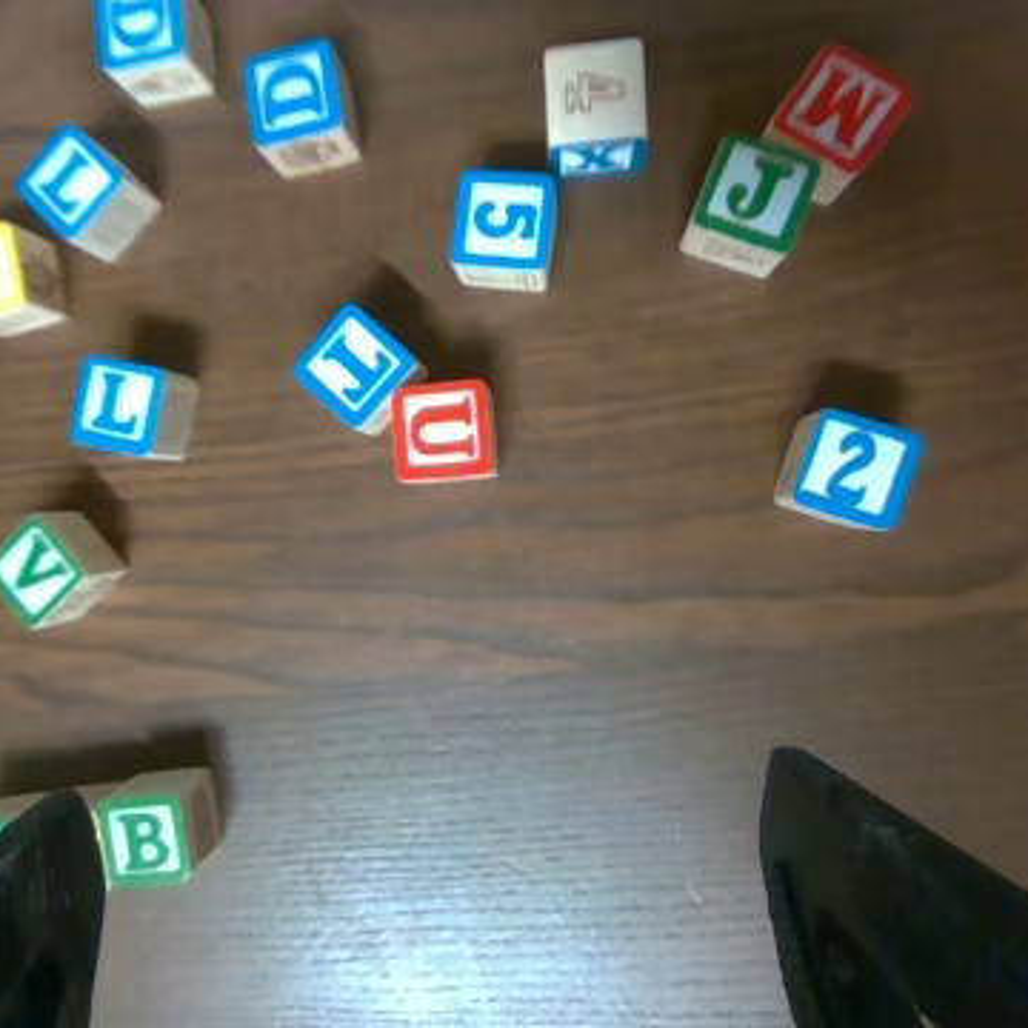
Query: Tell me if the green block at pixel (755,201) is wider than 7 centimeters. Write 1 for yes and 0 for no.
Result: 0
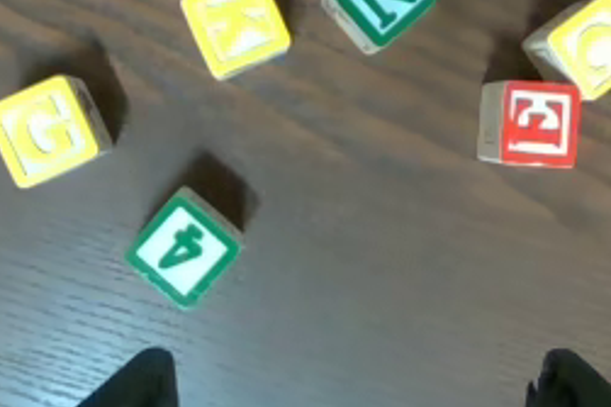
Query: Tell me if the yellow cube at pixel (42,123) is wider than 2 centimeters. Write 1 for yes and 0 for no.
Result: 1
